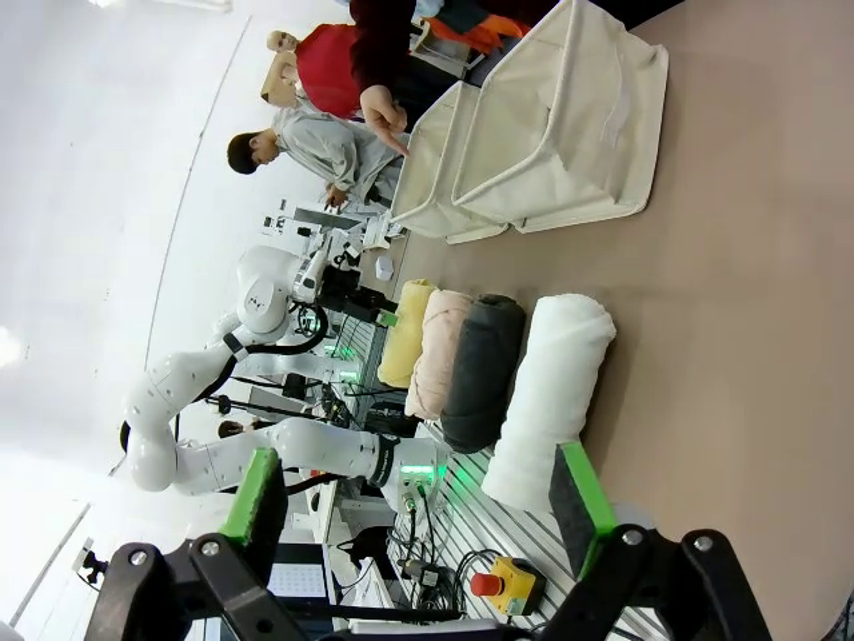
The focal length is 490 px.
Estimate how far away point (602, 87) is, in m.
0.42
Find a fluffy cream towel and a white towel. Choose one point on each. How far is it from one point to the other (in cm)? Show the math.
Fluffy cream towel: pixel (449, 306), depth ≈ 76.6 cm
White towel: pixel (574, 330), depth ≈ 42.8 cm
Gap across the image ≈ 10.7 cm
Depth gap = 76.6 - 42.8 = 33.8 cm
Distance = √(gap across the image² + depth gap²) = √(10.7² + 33.8²) = 35.5 cm
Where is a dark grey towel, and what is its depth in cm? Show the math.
Location: (494, 326)
Opposite edges: (465, 451), (500, 297)
Span in the image = √((500 - 465)² + (451 - 297)²) = 158 px
Real span ≈ 20.6 cm
Depth = focal length × real span / span in the image = 490 × 20.6 / 158 = 63.9 cm
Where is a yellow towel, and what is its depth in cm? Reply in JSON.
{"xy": [402, 353], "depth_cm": 95.4}
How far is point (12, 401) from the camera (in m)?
3.92
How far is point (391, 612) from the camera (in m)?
0.73
